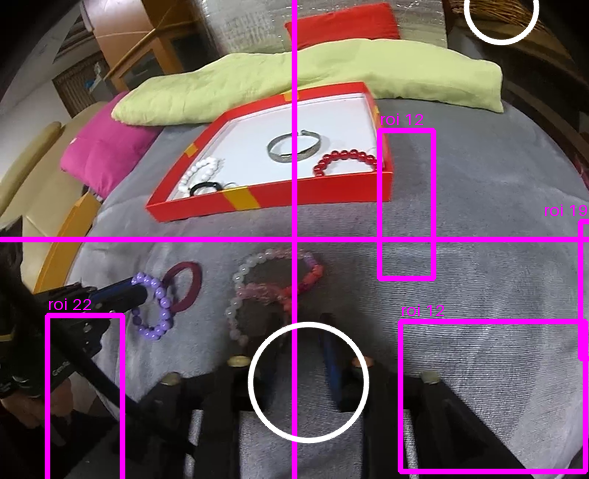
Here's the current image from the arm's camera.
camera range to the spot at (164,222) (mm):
242
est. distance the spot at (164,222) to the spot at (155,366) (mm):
173
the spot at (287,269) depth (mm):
158
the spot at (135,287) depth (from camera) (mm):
154
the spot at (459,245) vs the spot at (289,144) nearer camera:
spot at (459,245)
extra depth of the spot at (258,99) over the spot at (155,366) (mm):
196
